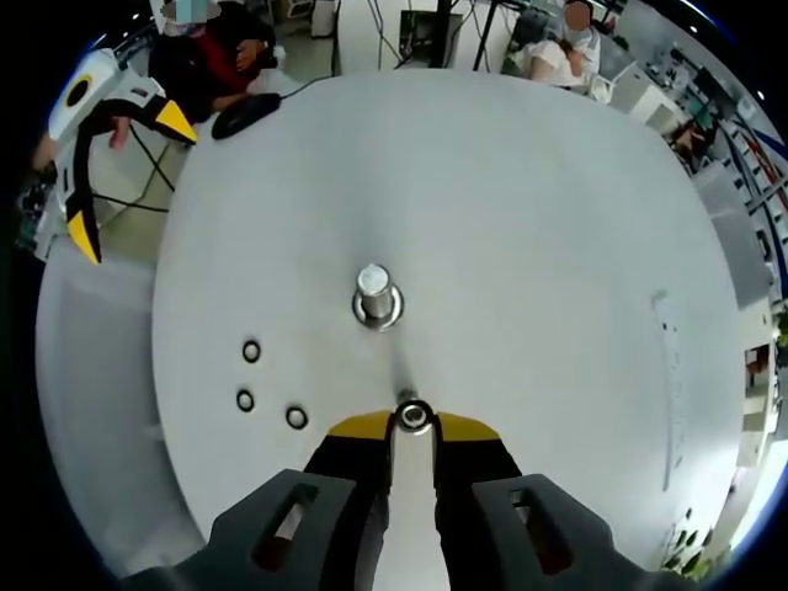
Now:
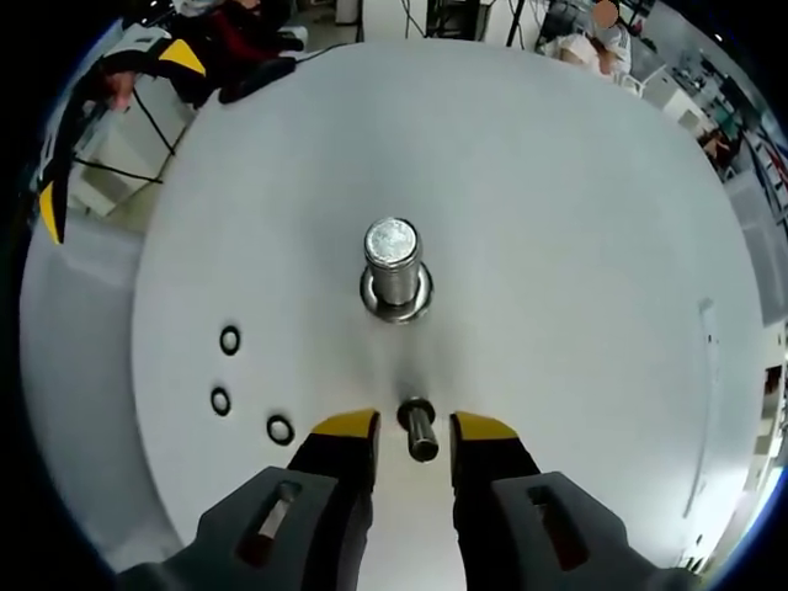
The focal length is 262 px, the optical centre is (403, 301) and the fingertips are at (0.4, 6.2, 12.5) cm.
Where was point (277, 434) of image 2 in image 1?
[295, 421]
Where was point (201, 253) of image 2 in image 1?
[214, 280]
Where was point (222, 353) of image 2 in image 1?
[244, 362]
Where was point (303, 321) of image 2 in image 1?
[309, 333]
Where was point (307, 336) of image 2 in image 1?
[313, 344]
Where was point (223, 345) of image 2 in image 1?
[245, 355]
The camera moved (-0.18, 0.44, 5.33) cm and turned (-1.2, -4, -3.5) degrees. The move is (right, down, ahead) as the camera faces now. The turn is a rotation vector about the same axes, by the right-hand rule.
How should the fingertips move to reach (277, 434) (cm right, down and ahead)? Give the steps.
Same point in image 1: (295, 421)
Lens distortion: large, but it has little effect on this depth
Without the rotation = (295, 421) rotated by (1.2, 4, 3.5) degrees = (310, 405)
Disparity in x = 310 − 277 = 33 px
Pixels from centre = 310 − 403 = -93 px
Depth = (focal length × move right − pixels from centre × move ahead) ÷ disparity = (262 × (-0.18) − (-93) × 5.33) ÷ 33 = (-47.16 − (-495.69)) ÷ 33 = 448.53 ÷ 33 = 13.6 cm
Right of the camera ≈ -8.0 cm
Down from the camera ≈ 8.4 cm
From the fingertips = (right, down, depth) − fingertips = (-8.0, 8.4, 13.6) − (0.4, 6.2, 12.5) = (-8.4, 2.2, 1.1) cm
Is that point where the fingertips would close? no
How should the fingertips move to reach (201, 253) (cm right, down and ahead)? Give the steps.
Same point in image 1: (214, 280)
Lens distortion: too large to triangulate
Depth ≈ 15.7 cm
Right of the camera ≈ -15.8 cm
Down from the camera ≈ -3.8 cm
From the fingertips = (right, down, depth) − fingertips = (-15.8, -3.8, 15.7) − (0.4, 6.2, 12.5) = (-16.2, -10.0, 3.2) cm
Is that point where the fingertips would close? no
